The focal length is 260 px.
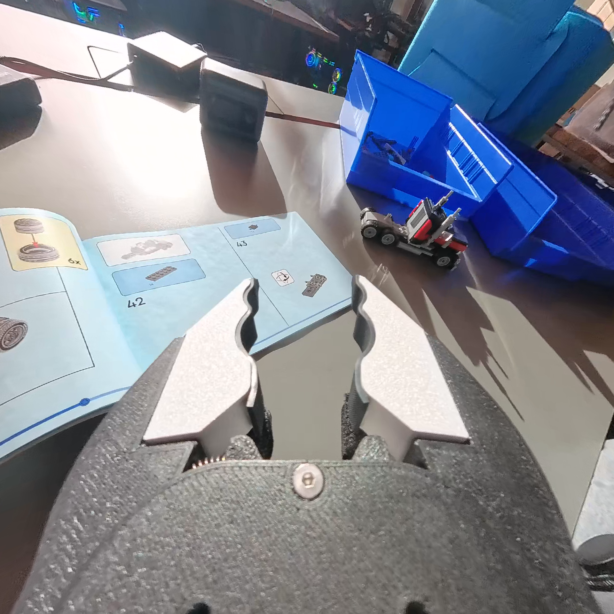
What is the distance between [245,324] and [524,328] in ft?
1.210

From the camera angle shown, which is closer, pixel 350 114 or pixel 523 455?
pixel 523 455

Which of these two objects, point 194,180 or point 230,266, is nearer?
point 230,266

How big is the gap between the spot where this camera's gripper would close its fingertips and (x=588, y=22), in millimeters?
654

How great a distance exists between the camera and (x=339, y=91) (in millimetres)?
3047

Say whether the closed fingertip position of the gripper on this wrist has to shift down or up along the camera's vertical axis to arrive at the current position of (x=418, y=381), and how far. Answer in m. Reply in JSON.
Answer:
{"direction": "down", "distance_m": 0.038}

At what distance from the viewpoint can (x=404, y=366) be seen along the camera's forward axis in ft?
0.264

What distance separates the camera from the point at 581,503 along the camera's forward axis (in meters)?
0.202

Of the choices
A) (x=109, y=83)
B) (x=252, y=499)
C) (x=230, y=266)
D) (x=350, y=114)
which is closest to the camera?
(x=252, y=499)

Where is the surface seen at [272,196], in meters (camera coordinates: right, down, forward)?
(-0.039, -0.125, 0.292)

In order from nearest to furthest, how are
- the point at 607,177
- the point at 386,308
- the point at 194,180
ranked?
the point at 386,308, the point at 194,180, the point at 607,177

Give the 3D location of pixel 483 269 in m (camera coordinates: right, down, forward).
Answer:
(0.256, -0.055, 0.374)

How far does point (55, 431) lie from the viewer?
3.89 inches

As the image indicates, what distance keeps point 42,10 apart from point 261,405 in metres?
2.896

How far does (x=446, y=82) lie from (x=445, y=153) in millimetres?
205

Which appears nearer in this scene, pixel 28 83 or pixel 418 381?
pixel 418 381

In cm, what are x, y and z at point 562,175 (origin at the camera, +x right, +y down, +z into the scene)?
(50.3, -25.8, 50.6)

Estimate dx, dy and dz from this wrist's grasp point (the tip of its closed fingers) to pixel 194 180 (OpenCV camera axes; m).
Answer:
(-0.114, -0.112, 0.108)

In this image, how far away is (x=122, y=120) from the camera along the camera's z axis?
0.274m

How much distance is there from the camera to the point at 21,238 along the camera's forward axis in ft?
0.435

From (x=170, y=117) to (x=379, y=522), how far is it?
1.360 feet

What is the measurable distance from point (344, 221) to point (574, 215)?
475 millimetres

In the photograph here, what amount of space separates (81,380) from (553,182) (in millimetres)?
774

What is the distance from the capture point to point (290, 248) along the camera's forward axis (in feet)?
0.823

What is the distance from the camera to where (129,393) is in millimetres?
72

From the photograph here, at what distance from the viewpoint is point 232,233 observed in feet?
0.770

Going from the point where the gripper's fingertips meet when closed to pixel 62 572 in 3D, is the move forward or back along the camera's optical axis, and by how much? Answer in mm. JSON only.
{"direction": "back", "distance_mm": 110}
